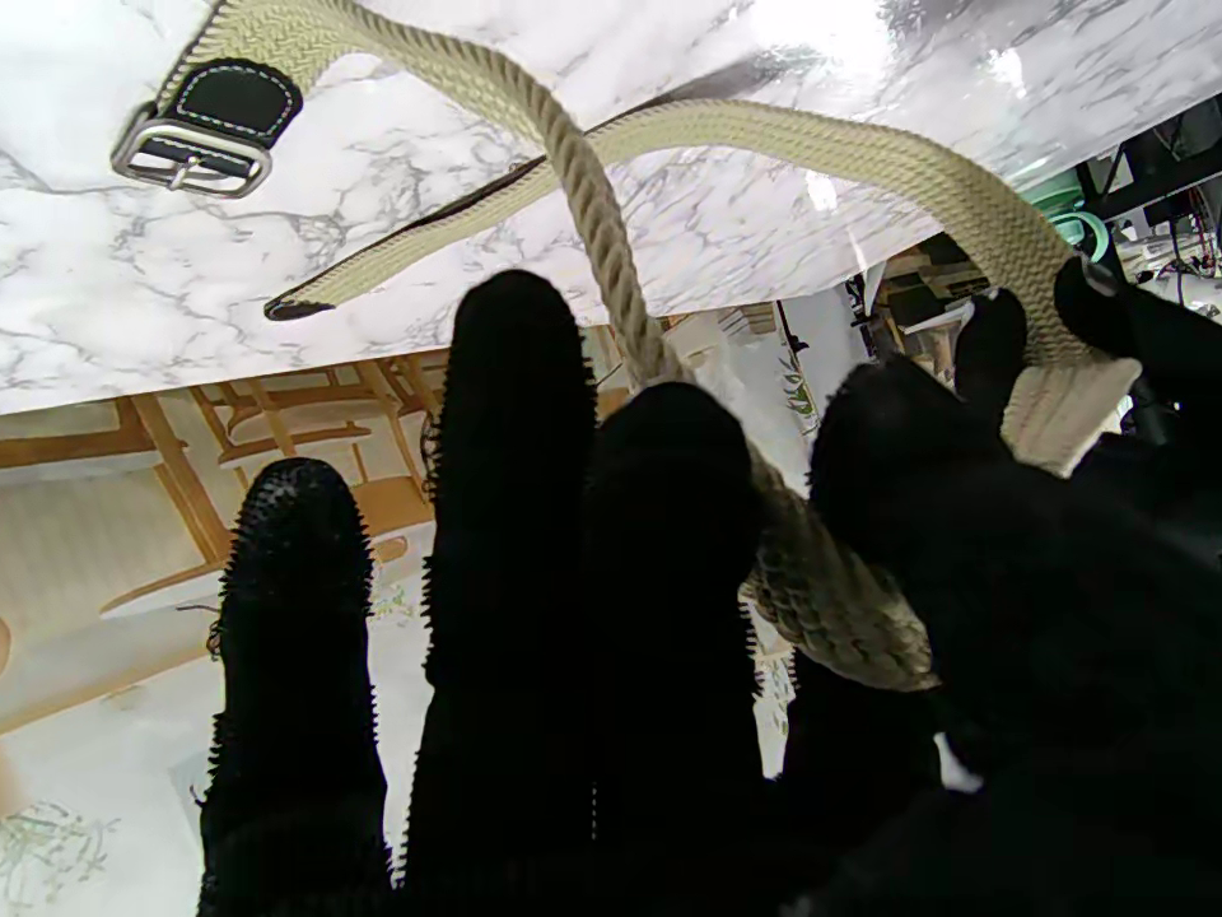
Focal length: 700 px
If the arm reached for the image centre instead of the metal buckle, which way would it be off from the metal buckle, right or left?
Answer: Right
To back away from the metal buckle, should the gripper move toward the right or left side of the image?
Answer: Right
